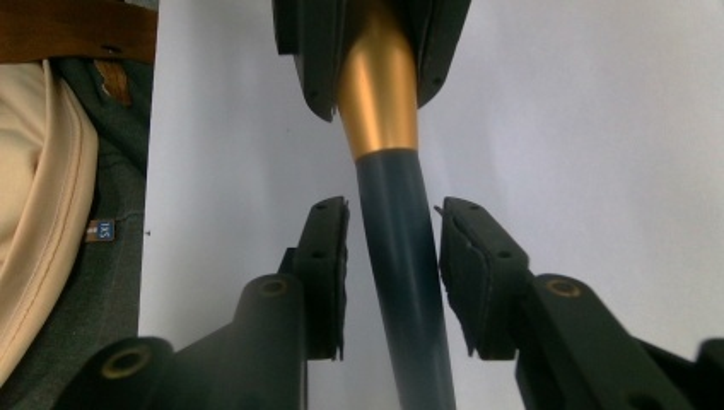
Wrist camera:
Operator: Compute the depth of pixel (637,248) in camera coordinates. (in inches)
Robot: 6.1 in.
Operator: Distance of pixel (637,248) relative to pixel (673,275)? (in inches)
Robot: About 0.7 in.
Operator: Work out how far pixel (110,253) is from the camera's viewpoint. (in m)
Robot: Pixel (110,253) sits about 0.224 m away.
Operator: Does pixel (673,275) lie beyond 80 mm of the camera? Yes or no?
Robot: Yes.
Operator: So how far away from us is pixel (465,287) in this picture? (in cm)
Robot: 8.1 cm.
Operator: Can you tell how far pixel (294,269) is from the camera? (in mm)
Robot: About 75 mm.
